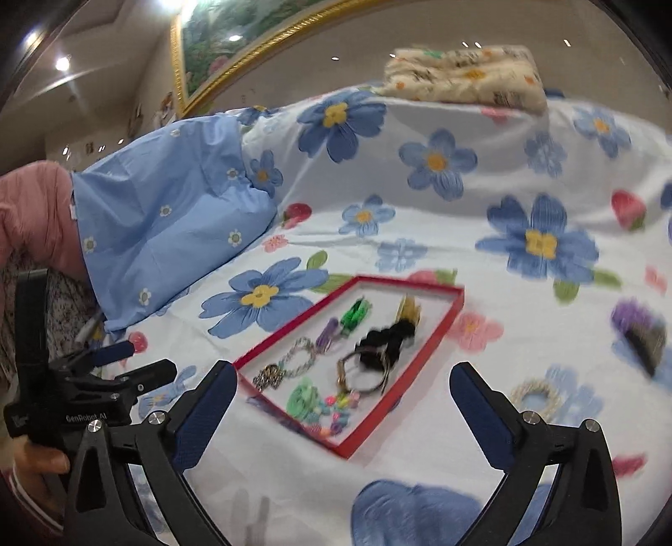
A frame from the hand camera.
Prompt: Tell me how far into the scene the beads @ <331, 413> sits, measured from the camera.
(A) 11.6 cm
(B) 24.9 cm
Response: B

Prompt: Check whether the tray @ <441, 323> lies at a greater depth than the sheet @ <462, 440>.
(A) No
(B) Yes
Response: B

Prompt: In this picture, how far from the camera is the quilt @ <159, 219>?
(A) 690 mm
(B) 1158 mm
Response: A

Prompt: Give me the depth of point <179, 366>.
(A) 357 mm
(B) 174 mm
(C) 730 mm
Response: A

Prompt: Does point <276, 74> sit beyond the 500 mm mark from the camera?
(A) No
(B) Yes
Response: B

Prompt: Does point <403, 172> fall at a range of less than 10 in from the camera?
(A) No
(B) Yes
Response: A

